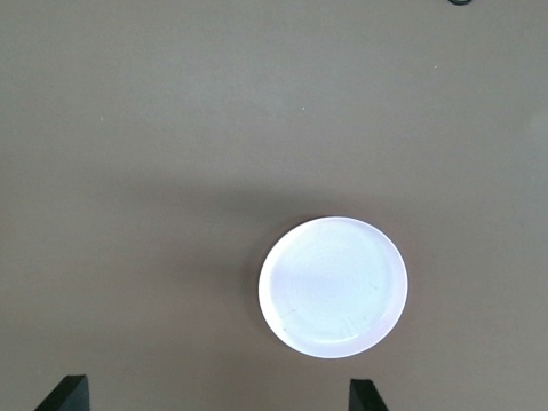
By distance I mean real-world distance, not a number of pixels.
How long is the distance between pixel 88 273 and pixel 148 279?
3.02 inches

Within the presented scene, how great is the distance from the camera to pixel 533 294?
57.9cm

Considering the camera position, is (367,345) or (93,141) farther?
(367,345)

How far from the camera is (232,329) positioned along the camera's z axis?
57.1 centimetres

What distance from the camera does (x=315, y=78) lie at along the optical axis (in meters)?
0.53

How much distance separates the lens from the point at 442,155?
546 mm

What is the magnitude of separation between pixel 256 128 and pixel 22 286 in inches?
14.29

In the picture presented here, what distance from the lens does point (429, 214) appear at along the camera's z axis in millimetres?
557

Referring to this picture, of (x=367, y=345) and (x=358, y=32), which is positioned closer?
(x=358, y=32)

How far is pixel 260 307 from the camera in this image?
1.864 feet

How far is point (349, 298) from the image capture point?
56.5 centimetres

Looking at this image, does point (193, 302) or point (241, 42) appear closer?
point (241, 42)

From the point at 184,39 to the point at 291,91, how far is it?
136mm

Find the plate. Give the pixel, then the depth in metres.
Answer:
(333,286), 0.562 metres

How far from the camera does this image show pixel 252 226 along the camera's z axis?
0.55m

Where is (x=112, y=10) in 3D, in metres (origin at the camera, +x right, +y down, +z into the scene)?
(-0.185, -0.222, 0.506)

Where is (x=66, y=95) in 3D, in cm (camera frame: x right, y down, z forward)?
(-24.6, -13.0, 51.8)

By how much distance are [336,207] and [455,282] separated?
183 millimetres
